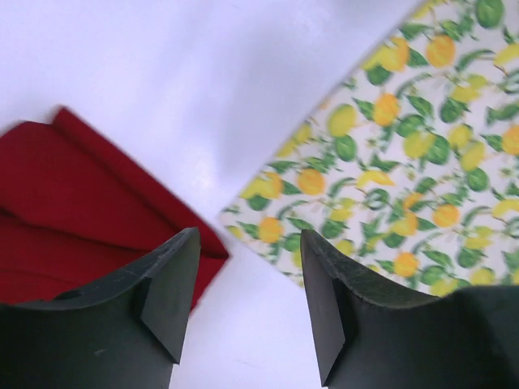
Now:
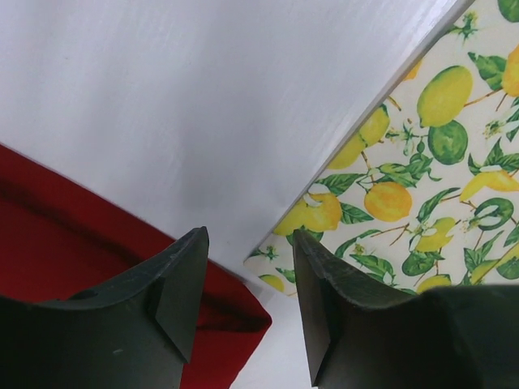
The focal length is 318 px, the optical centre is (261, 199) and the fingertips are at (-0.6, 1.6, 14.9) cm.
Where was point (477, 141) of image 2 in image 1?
[362, 149]
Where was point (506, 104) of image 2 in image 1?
[377, 129]
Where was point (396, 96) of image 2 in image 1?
[315, 117]
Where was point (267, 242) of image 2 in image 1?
[233, 202]
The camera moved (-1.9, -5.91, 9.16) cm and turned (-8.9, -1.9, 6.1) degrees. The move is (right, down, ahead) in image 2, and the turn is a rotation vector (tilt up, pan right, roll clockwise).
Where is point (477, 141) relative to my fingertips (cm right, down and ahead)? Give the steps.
Match in image 1: (362, 149)
Lens distortion: small
Without the rotation = (362, 149) rotated by (8.9, 1.9, -6.1) degrees = (369, 84)
Disparity in x = 369 − 477 = -108 px
Pixels from centre = 369 − 261 = 108 px
Depth = (focal length × move right − pixels from centre × move ahead) ÷ disparity = (318 × (-1.9) − 108 × 9.16) ÷ (-108) = (-604.2 − 989.28) ÷ (-108) = -1593.48 ÷ (-108) = 14.8 cm
Right of the camera = (x − centre x) × depth ÷ focal length = (477 − 261) × 14.8 ÷ 318 = 10.1 cm
Down from the camera = (y − centre y) × depth ÷ focal length = (141 − 199) × 14.8 ÷ 318 = -2.7 cm
Offset = (right, down, depth) − fingertips = (10.1, -2.7, 14.8) − (-0.6, 1.6, 14.9) = (10.7, -4.3, -0.1) cm
Between the fingers? no
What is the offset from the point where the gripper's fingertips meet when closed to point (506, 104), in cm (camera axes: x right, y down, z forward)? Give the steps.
Match in image 1: (377, 129)
Lens distortion: small
Without the rotation = (377, 129) rotated by (8.9, 1.9, -6.1) degrees = (384, 60)
Disparity in x = 384 − 506 = -122 px
Pixels from centre = 384 − 261 = 123 px
Depth = (focal length × move right − pixels from centre × move ahead) ÷ disparity = (318 × (-1.9) − 123 × 9.16) ÷ (-122) = (-604.2 − 1126.68) ÷ (-122) = -1730.88 ÷ (-122) = 14.2 cm
Right of the camera ≈ 11.1 cm
Down from the camera ≈ -4.3 cm
Offset = (right, down, depth) − fingertips = (11.1, -4.3, 14.2) − (-0.6, 1.6, 14.9) = (11.7, -5.9, -0.7) cm
Between the fingers? no
